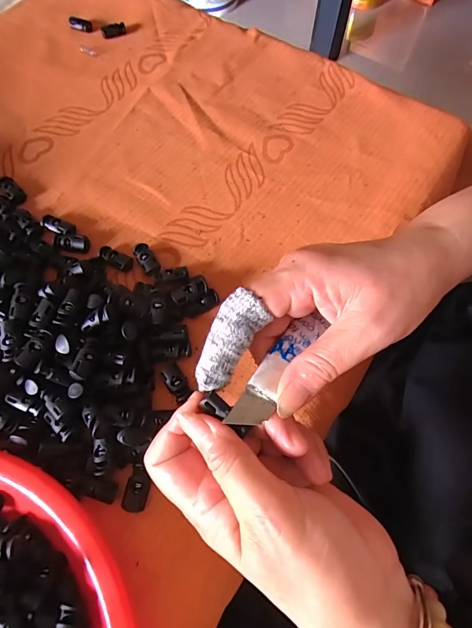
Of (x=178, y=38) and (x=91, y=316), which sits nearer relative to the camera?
(x=91, y=316)

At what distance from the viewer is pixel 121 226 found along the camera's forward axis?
1.021ft

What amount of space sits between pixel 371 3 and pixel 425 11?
0.240m

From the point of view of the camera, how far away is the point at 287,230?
309mm

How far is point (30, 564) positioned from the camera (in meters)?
0.196

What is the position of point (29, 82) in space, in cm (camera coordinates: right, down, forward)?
(-21.5, -24.2, 38.4)

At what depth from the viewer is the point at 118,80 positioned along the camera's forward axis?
384 mm

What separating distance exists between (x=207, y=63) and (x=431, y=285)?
355mm

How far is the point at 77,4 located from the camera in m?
0.437

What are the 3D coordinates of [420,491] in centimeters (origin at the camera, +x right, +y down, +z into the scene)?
(13.6, 13.1, 27.2)

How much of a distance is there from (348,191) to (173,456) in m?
0.267

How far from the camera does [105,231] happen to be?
1.013 ft

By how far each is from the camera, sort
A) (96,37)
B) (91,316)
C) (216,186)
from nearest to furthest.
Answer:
(91,316) < (216,186) < (96,37)

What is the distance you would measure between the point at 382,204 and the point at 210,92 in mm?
210

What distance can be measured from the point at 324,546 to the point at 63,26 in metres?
0.551

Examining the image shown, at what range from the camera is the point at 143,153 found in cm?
34.4

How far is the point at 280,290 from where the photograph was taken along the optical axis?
17.7cm

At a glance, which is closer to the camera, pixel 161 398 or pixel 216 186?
pixel 161 398

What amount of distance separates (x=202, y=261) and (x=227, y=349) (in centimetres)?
13.5

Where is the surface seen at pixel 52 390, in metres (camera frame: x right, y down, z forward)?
(-0.116, 0.048, 0.233)

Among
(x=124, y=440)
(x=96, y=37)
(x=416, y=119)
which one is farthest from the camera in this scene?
(x=96, y=37)

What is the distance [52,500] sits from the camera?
20.6 centimetres

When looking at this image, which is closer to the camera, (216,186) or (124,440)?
(124,440)
